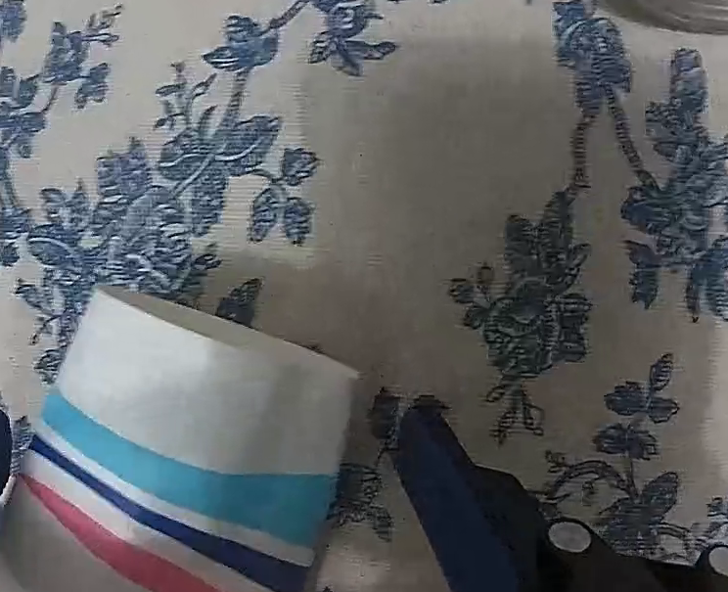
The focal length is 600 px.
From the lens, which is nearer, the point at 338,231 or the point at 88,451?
the point at 88,451

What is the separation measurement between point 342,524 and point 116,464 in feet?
0.218

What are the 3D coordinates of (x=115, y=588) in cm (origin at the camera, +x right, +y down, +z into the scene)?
(-3.5, 4.6, 7.9)

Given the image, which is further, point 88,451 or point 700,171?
point 700,171

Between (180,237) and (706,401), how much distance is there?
13.0cm

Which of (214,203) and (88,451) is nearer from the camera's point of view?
(88,451)

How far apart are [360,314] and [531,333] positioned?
0.038m

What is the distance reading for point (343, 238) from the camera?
13.1 centimetres

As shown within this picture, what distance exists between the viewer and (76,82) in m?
0.138

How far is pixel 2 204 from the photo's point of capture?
14.1cm

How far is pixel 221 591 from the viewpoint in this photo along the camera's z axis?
8.6 cm

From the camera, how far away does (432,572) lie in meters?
0.130

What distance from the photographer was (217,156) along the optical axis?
134mm

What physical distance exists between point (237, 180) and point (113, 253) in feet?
0.119

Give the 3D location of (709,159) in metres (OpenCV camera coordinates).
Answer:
(0.082, -0.028, 0.120)

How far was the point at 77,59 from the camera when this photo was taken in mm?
138

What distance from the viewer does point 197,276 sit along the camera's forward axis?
136 millimetres
